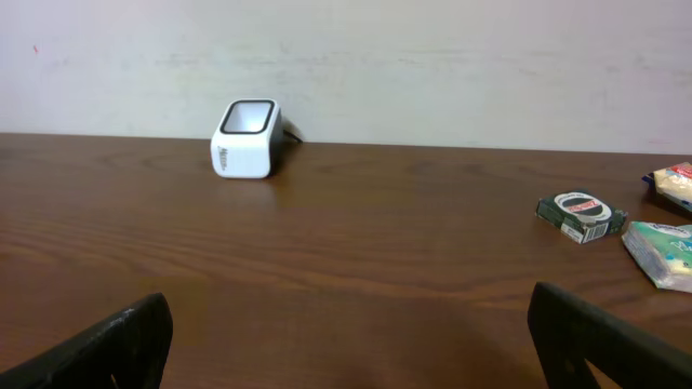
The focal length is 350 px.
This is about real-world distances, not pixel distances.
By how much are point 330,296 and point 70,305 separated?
242 mm

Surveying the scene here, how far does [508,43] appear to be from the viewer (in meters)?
0.491

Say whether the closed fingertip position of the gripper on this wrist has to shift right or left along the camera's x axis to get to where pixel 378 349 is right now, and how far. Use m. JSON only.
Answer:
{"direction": "right", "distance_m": 0.028}

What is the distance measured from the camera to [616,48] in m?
0.475

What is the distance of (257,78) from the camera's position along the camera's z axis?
1.907 ft

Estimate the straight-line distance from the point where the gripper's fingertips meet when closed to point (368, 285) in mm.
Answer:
245

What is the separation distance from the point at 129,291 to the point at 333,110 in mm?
393

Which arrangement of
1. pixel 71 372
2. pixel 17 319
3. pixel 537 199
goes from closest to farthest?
pixel 71 372, pixel 17 319, pixel 537 199

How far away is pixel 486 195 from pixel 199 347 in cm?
37.7

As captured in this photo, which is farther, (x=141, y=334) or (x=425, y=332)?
(x=425, y=332)

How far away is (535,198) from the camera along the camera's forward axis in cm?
45.3

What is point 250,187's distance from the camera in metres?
0.504

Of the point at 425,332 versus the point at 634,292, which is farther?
the point at 634,292

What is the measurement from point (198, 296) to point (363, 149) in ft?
1.204

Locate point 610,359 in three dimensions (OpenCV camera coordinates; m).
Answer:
(0.053, 0.033, 0.068)

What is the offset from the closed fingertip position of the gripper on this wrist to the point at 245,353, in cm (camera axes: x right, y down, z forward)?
(-7.6, 9.2, 18.0)

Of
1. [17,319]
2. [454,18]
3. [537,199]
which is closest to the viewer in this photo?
[17,319]

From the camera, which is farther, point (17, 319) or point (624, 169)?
point (624, 169)

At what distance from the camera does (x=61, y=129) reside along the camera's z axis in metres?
0.708

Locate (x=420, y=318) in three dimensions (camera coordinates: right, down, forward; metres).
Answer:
(0.066, 0.107, 0.298)

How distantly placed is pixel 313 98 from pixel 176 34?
243mm

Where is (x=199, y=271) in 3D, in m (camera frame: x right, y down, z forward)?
(-0.146, 0.080, 0.357)

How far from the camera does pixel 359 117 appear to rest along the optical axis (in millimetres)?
587

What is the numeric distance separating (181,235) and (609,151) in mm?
642

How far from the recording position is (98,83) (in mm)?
637

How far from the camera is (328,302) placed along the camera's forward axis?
31.8 centimetres

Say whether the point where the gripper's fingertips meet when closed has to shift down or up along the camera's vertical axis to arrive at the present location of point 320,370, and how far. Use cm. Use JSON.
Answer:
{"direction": "down", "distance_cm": 9.7}
